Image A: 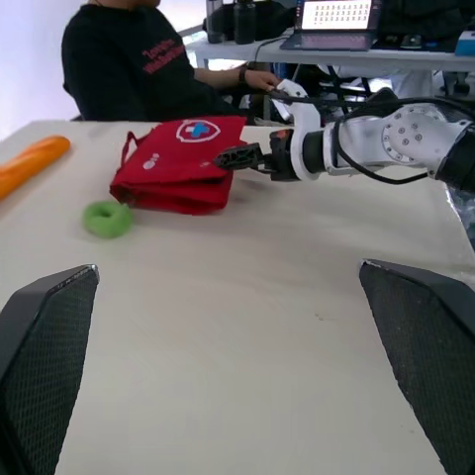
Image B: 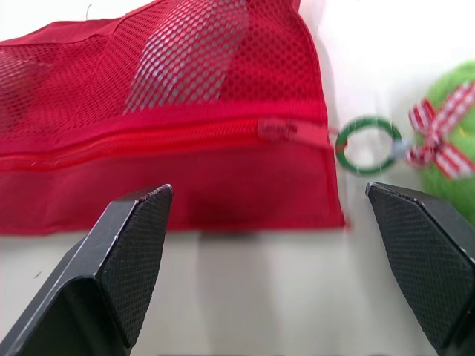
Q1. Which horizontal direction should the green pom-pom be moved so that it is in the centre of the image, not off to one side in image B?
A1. left

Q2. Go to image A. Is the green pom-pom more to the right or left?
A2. left

